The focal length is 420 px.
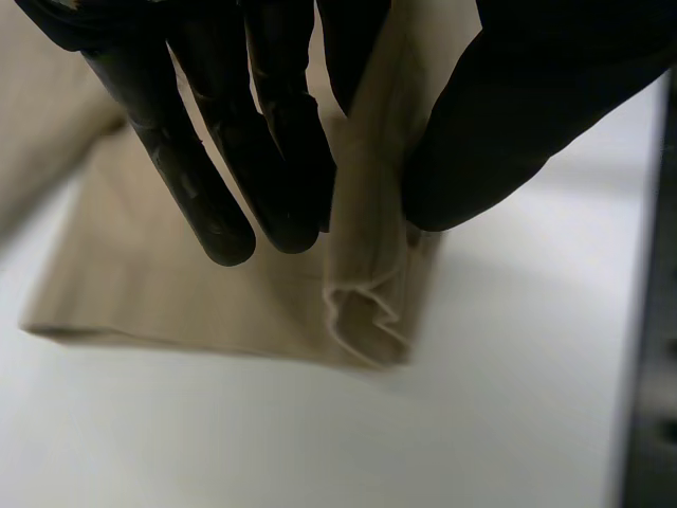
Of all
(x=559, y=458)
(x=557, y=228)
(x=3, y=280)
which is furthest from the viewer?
(x=3, y=280)

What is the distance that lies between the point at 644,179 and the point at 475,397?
0.144m

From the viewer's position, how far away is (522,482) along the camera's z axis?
0.174 meters

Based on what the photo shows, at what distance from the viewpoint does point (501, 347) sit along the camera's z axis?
19.5 centimetres

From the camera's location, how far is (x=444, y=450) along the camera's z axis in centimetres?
18.3

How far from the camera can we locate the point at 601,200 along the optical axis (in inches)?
8.38

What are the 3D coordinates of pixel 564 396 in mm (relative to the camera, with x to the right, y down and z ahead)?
(100, 62, 183)

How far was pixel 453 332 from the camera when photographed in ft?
0.657

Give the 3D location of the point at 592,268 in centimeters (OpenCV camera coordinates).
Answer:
(12.4, 0.5, 20.1)

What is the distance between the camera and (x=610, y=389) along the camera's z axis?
0.594 ft

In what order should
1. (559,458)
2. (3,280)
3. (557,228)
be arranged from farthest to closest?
1. (3,280)
2. (557,228)
3. (559,458)

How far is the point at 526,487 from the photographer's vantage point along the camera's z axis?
17.3 cm

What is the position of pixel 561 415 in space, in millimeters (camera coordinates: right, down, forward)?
(97, 69, 181)

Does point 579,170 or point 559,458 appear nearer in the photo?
point 559,458

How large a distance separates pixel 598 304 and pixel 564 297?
0.59 inches

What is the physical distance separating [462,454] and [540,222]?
0.120m

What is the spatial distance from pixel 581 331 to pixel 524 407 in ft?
0.147

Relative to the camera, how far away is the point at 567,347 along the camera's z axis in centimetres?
19.0

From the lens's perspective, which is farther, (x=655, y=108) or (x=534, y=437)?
(x=655, y=108)

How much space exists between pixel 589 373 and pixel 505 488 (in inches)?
2.49

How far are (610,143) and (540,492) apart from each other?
0.591 feet

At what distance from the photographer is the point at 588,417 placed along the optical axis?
179 mm
